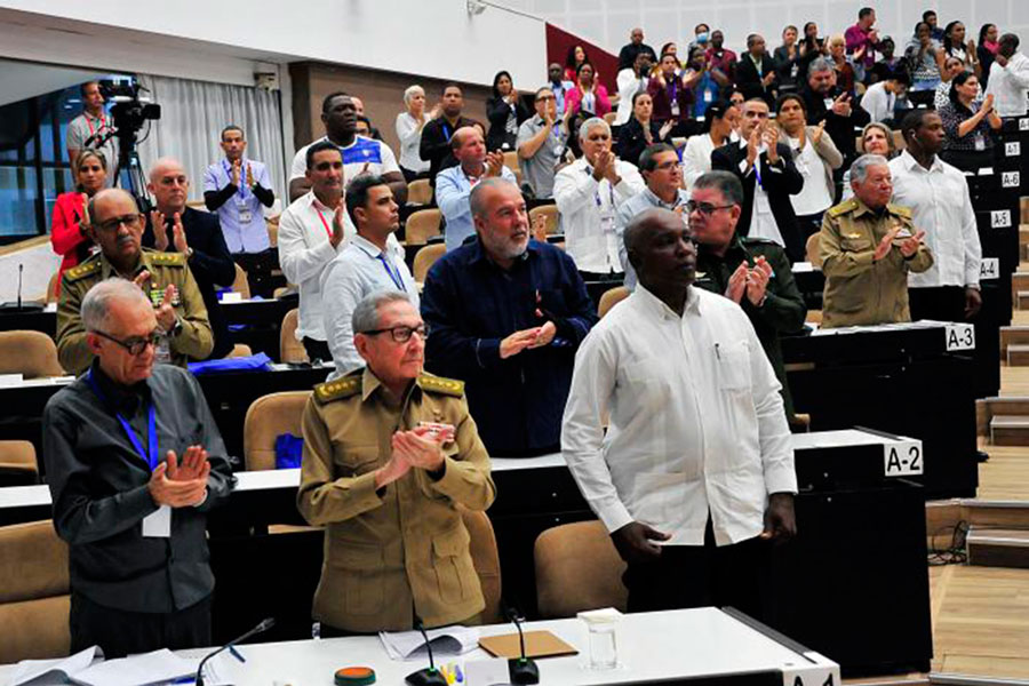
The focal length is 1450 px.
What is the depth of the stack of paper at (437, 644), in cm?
339.6
